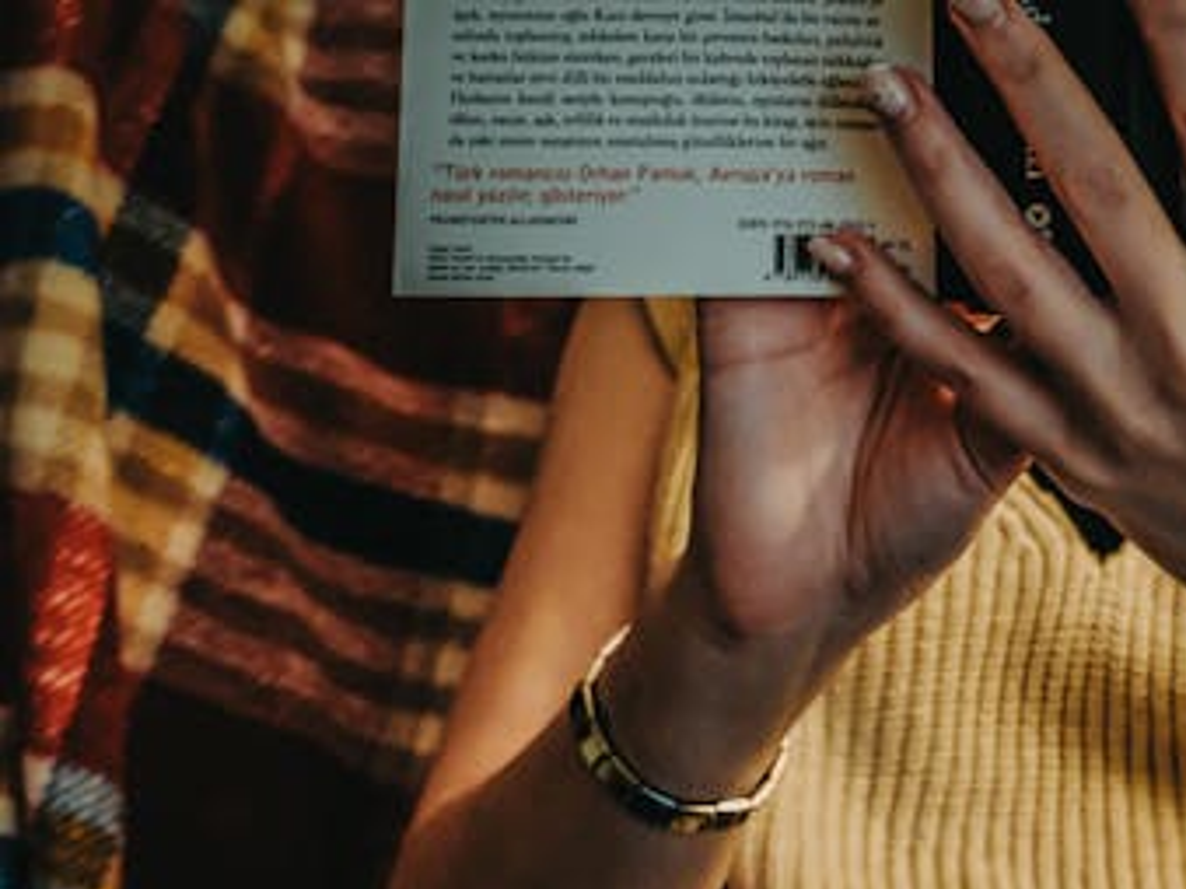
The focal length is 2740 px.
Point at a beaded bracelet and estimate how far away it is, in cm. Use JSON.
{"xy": [634, 782], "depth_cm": 70.7}
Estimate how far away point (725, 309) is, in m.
0.676
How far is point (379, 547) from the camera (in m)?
0.908
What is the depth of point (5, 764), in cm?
79.2
